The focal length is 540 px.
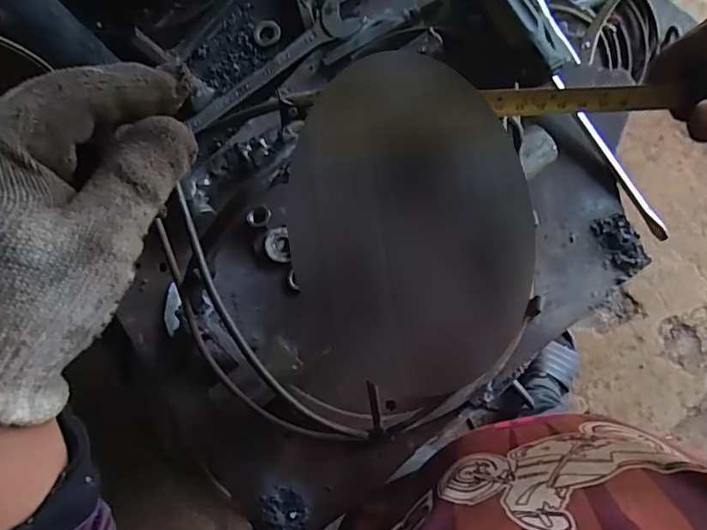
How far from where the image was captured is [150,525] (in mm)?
1197

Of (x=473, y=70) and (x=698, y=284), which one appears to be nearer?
(x=473, y=70)

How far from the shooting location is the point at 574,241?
0.394m

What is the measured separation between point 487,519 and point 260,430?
19.4 cm

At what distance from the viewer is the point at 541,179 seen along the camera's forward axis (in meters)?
0.401

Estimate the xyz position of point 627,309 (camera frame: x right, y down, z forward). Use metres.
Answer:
(0.608, 0.100, 1.199)

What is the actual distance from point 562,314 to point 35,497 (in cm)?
33.1

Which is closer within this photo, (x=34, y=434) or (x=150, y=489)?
(x=34, y=434)

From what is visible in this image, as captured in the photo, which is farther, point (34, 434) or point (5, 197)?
point (34, 434)

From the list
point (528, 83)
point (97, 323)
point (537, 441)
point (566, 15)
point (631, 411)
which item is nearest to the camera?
point (97, 323)

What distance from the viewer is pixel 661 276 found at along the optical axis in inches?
47.19

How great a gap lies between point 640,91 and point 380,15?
0.252 meters

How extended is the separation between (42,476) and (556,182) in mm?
365

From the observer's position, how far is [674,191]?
1.221 metres

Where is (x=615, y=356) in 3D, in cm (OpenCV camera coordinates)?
(57.5, 20.2, 119.0)

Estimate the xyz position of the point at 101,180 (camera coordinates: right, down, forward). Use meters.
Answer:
(-0.099, -0.033, 0.209)

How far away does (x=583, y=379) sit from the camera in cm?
118.5

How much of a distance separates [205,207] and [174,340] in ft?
0.344

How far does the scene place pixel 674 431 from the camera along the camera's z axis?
1.152 m

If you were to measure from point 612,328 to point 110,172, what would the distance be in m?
1.202

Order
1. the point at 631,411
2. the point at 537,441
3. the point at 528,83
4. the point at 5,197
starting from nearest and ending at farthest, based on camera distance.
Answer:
the point at 5,197
the point at 537,441
the point at 528,83
the point at 631,411

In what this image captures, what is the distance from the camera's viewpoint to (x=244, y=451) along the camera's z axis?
1.269 feet

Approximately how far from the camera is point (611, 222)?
1.283ft
